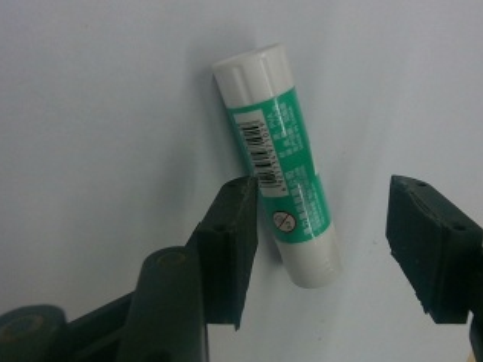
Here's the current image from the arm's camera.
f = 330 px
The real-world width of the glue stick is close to 2.1 cm.
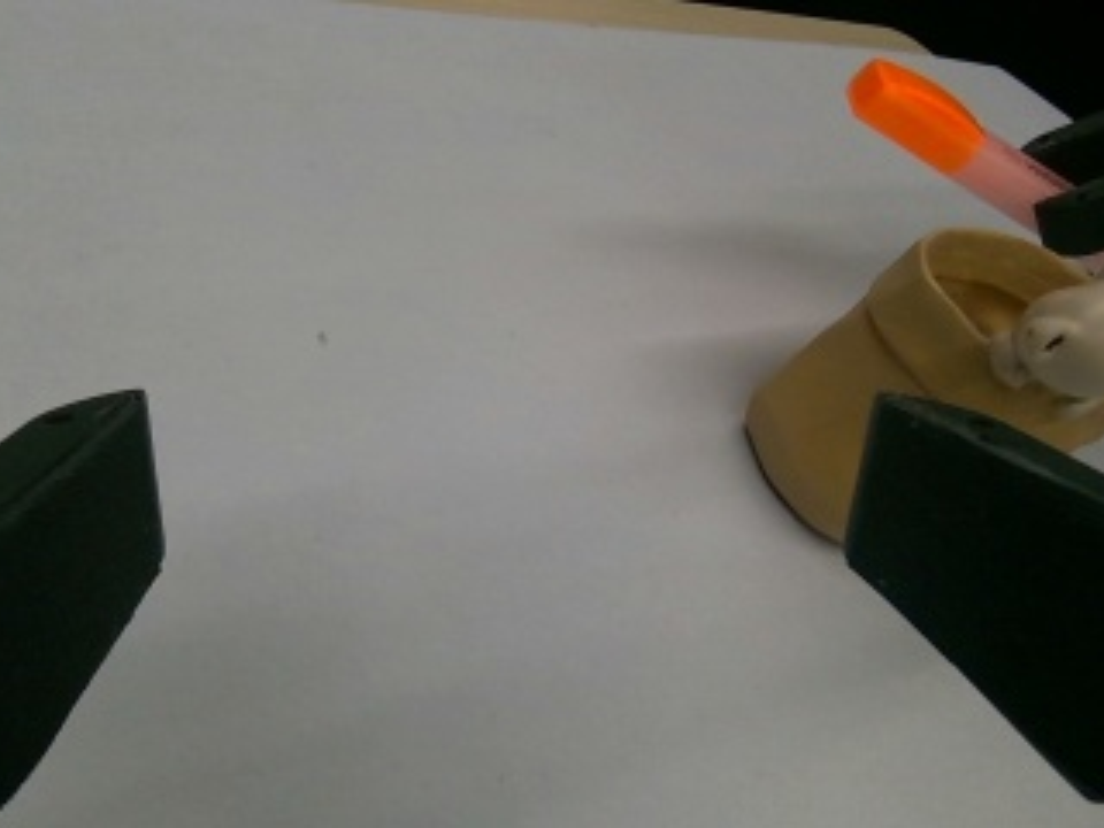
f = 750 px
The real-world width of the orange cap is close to 2.0 cm.
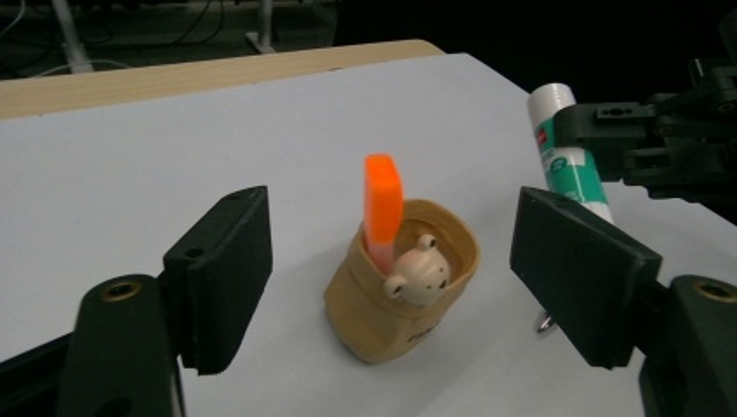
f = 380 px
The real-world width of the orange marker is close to 1.8 cm.
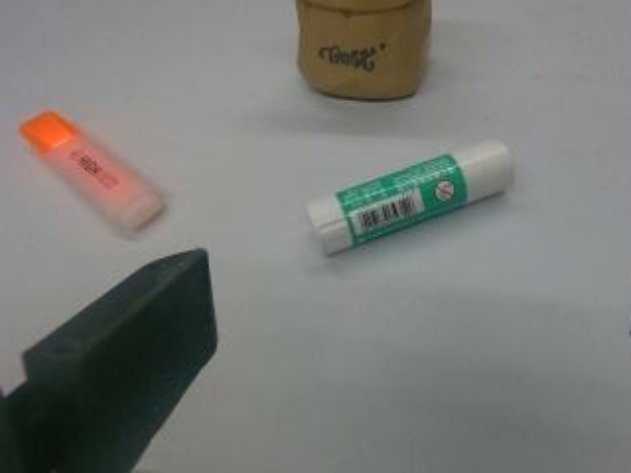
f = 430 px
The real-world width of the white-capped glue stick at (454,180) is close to 2.3 cm.
